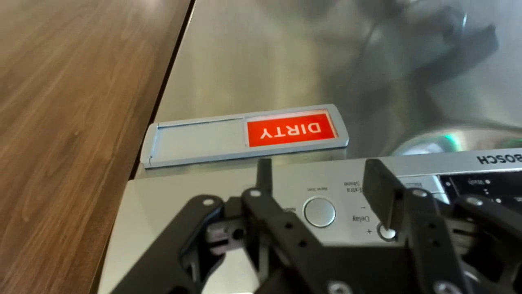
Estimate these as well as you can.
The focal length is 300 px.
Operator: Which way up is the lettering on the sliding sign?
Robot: Upside down
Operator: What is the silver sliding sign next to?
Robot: It is next to the control panel with the round buttons.
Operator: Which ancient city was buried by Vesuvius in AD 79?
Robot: Pompeii was buried when Mount Vesuvius erupted in AD 79.
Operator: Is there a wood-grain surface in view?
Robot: Yes, there is a brown wood-grain surface on the left.
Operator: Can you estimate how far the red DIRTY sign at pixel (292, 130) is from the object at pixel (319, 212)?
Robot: Roughly 87 mm.
